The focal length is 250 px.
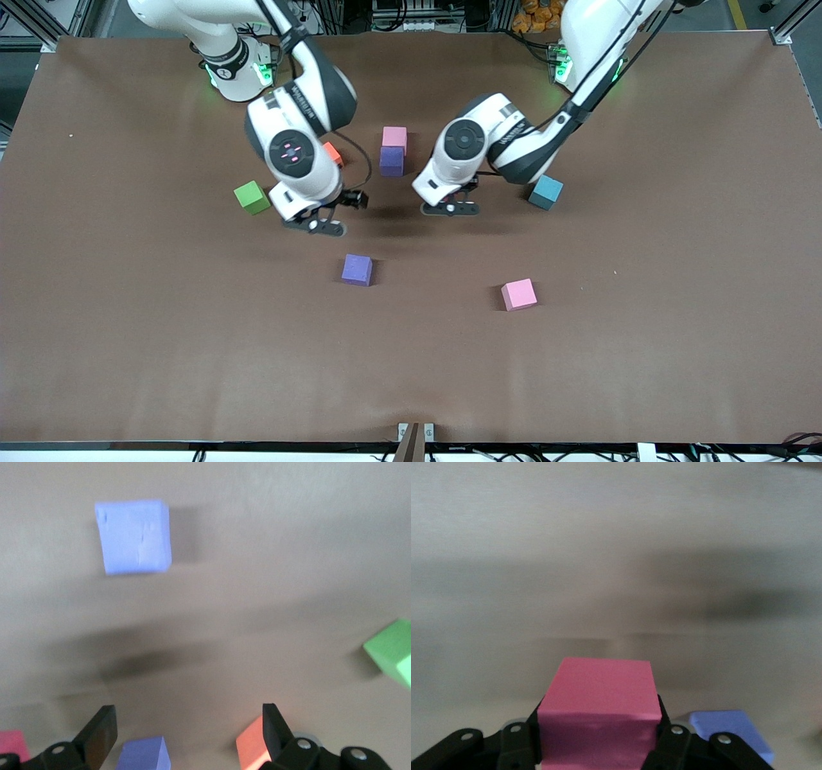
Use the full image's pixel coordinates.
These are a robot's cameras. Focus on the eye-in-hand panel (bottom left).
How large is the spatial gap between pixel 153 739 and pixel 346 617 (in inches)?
12.43

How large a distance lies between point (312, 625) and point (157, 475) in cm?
25.5

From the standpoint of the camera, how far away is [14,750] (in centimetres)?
34.4

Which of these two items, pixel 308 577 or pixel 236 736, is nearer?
pixel 308 577

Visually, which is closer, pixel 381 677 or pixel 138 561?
pixel 138 561

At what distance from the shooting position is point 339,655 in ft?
1.103

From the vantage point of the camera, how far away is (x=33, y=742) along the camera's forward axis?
0.362 m

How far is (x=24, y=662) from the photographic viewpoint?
1.057 feet

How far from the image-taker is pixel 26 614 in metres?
0.303

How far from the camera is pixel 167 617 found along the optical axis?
31.1 cm

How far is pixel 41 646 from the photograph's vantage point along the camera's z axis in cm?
31.6

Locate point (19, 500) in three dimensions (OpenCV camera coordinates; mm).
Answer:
(-201, -125, 265)

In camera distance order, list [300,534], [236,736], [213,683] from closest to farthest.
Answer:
1. [300,534]
2. [213,683]
3. [236,736]

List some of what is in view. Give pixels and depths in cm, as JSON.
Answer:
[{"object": "orange cube", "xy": [250, 747], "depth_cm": 34.1}, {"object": "green cube", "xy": [391, 651], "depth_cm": 29.9}]

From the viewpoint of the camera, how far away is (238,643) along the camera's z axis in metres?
0.326

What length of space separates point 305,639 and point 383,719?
0.193 meters

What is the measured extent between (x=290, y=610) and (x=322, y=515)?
115mm

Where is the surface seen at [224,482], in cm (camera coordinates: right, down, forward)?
(1.9, -14.5, 26.8)
